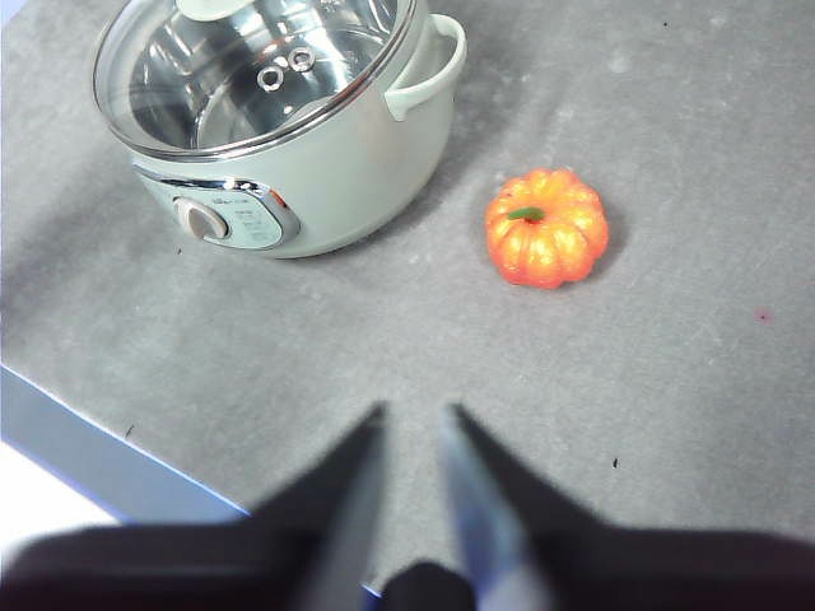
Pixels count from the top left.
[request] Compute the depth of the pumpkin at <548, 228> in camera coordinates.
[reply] 366mm.
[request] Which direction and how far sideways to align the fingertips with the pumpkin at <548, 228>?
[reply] Right: 84mm.
